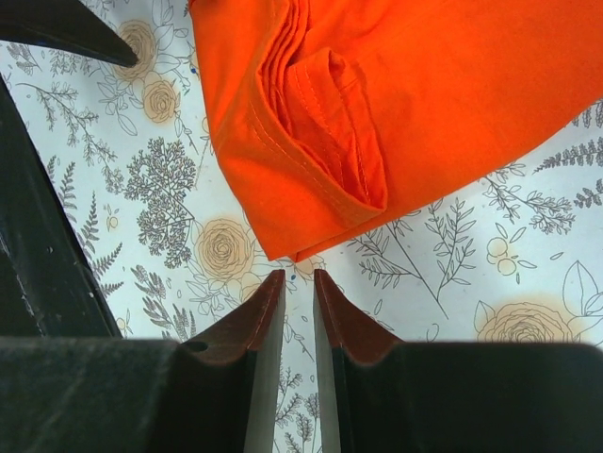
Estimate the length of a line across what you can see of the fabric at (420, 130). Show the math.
True span: about 17.0 cm
Edge pixels: (210, 130), (557, 130)
Span in the image = 557 - 210 = 347 px
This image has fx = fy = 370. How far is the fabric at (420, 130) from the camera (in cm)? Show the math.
Depth = focal length * true span / span in the image = 370 * 17.0 / 347 = 18.1 cm
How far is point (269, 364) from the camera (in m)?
0.083
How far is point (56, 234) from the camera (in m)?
0.283
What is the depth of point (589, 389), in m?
0.032
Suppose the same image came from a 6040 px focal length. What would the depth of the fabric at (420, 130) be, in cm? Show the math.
Depth = focal length * true span / span in the image = 6040 * 17.0 / 347 = 295.9 cm
